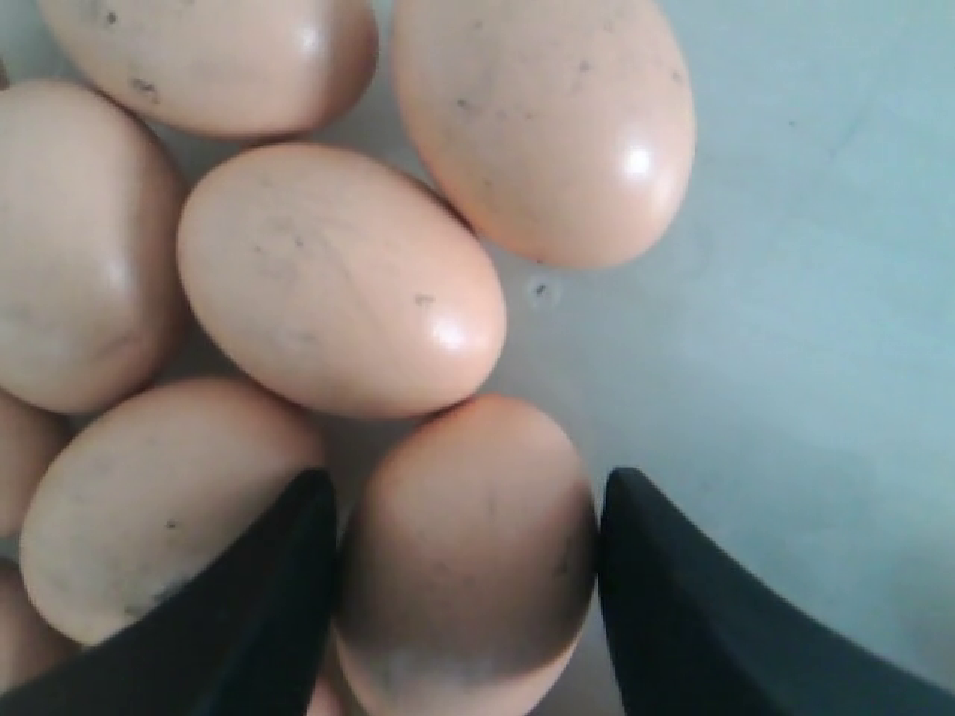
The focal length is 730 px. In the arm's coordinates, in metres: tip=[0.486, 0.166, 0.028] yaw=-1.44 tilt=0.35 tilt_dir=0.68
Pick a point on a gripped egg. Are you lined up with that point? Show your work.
Gripped egg: at (470, 566)
Going straight down, the gripper lands at: (471, 522)
Offset right in the image: about 0.003 m
Offset up in the image: about 0.001 m
Image right, in the arm's axes = (cos(yaw), sin(yaw)) = (cos(-1.44), sin(-1.44)) = (0.130, -0.991)
Image up, in the arm's axes = (-sin(yaw), cos(yaw)) = (0.991, 0.130)
Move = offset right * image right + offset up * image up = 0.003 * (0.130, -0.991) + 0.001 * (0.991, 0.130) = (0.001, -0.003) m
Goal = tip + move = (0.486, 0.166) + (0.001, -0.003) = (0.487, 0.163) m
Length of the move = sqrt(0.001^2 + (-0.003)^2) = 0.003 m
Lined up (within 0.02 m)? 0.003 < 0.02, so yes
